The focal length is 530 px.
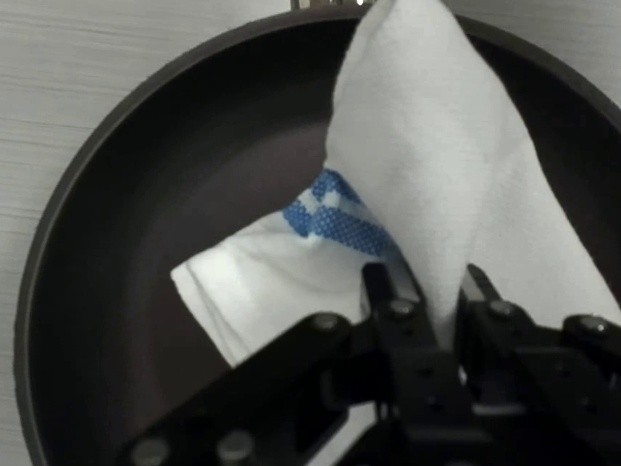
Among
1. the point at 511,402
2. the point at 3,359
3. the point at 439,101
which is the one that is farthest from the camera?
the point at 3,359

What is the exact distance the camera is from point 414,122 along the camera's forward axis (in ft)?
0.476

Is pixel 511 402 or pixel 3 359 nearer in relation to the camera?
pixel 511 402

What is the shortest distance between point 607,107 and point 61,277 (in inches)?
10.65

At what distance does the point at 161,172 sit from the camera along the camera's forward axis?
28.3 cm

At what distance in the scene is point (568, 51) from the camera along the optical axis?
11.15 inches

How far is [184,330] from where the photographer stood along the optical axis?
0.292m

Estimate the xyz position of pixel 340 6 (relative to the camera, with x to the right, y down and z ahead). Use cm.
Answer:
(1.3, -10.2, 23.8)

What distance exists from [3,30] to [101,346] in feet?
0.591

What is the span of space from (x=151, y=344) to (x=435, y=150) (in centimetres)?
20.8

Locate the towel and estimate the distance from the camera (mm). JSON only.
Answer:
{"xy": [428, 124], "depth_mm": 145}

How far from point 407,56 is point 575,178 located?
0.546ft

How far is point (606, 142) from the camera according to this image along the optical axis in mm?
243

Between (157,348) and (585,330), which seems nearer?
(585,330)

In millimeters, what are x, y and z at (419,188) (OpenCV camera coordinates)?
(30, -12, 144)

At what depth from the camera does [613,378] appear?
0.113 meters

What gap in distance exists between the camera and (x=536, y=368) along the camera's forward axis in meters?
0.100

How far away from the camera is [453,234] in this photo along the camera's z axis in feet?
0.468
